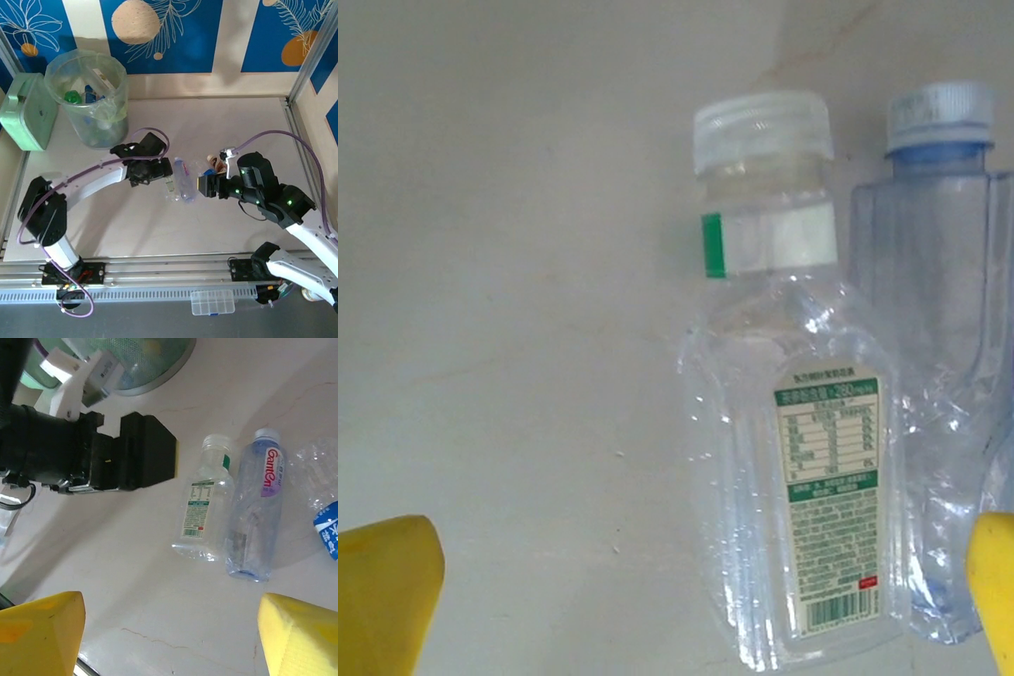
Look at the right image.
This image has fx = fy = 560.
[request] how far left or right do the fingers have to go to be in line with the Ganten bottle @ (946, 366)
Tell me briefly.
[reply] For the Ganten bottle @ (946, 366): 7.6 centimeters to the right.
[request] Would the Ganten bottle @ (946, 366) remain out ahead of the end effector after it moves 20 centimeters forward?
[reply] no
[request] Left or right: which way must the jaws travel to line up with the green-label bottle @ (806, 465)? Tell me briefly.
[reply] Right, as far as I can tell.
[request] How much more forward travel do the fingers need to be level with the green-label bottle @ (806, 465)? Tell me briefly.
[reply] I'd say 5.0 centimeters.
